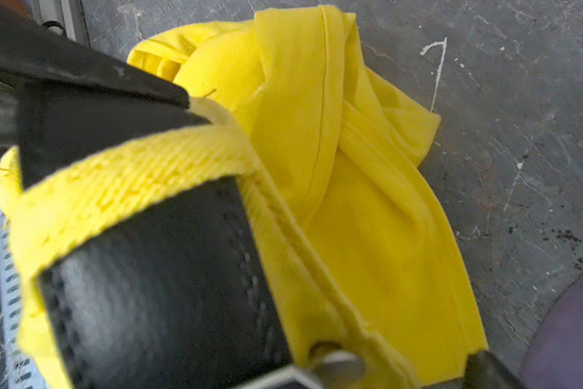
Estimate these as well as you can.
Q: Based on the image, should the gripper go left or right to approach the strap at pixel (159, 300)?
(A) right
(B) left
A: (B) left
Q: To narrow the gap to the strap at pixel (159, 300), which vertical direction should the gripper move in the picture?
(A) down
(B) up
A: (B) up
